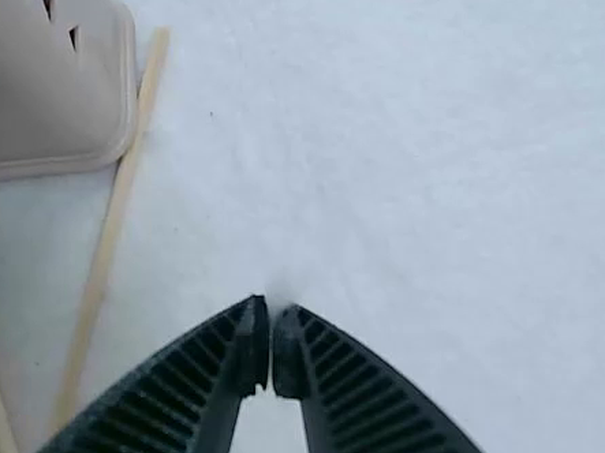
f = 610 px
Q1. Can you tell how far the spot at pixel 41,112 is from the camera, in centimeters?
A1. around 19 centimeters

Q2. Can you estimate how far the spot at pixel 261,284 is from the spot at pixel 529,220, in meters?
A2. around 0.10 meters

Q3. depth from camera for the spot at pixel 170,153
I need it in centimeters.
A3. around 24 centimeters

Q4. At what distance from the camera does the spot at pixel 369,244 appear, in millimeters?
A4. around 223 millimeters

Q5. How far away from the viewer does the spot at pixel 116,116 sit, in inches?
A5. around 9 inches

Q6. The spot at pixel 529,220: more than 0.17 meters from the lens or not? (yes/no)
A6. yes

